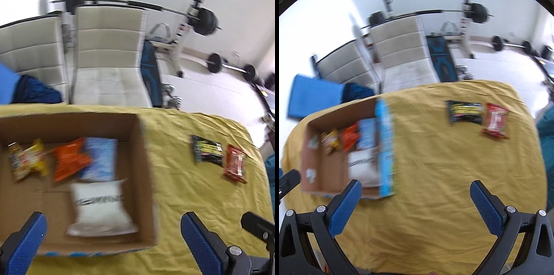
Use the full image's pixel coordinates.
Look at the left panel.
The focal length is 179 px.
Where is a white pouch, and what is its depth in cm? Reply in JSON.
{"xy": [100, 209], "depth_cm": 30.9}
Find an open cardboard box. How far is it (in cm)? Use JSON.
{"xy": [146, 168], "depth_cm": 31.2}
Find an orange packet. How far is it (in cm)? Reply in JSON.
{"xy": [69, 159], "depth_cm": 34.8}
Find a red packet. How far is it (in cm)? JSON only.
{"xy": [234, 163], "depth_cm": 43.0}
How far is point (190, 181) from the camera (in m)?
0.42
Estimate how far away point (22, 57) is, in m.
0.70
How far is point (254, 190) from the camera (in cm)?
41.7
